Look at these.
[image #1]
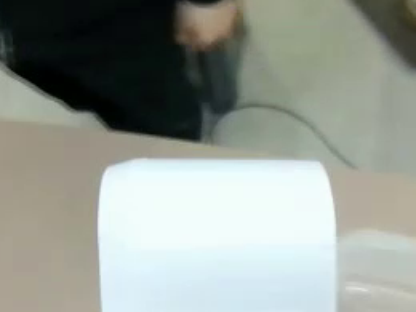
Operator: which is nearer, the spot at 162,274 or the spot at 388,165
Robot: spot at 162,274
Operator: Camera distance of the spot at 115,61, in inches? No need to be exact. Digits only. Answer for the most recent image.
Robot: 29
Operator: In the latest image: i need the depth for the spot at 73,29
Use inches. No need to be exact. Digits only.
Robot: 26
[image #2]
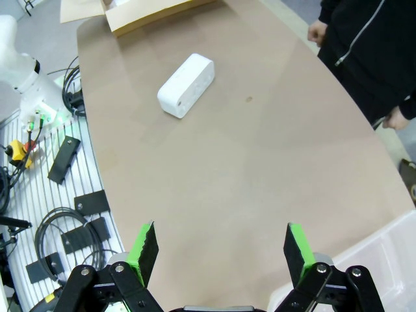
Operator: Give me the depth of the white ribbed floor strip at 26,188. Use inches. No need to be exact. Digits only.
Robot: 24
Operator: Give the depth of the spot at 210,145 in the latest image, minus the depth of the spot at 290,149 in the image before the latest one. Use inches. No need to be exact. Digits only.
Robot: -42
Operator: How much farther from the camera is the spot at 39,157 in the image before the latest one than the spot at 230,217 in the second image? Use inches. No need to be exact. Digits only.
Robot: 8
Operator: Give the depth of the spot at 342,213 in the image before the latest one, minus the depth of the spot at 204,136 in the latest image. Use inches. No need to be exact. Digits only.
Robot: 3
